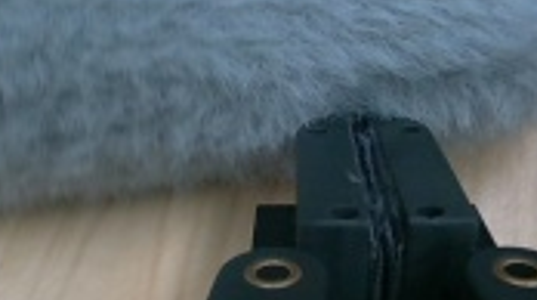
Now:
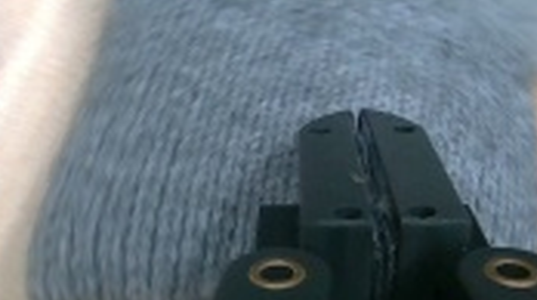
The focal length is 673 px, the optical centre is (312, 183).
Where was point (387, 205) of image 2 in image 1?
on the gripper
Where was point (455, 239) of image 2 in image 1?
on the gripper
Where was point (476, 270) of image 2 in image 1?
on the gripper
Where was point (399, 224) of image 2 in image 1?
on the gripper
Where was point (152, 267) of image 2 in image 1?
out of view
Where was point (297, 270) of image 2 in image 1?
on the gripper
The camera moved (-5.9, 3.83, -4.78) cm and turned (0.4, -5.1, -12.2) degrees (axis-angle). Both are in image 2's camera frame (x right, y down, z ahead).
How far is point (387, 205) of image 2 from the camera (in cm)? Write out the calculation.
Same point in image 1: it moves with the camera, so can't triangulate
Depth by eye ≈ 9.0 cm
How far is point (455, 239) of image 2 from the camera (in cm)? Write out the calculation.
Same point in image 1: it moves with the camera, so can't triangulate
Depth by eye ≈ 8.2 cm
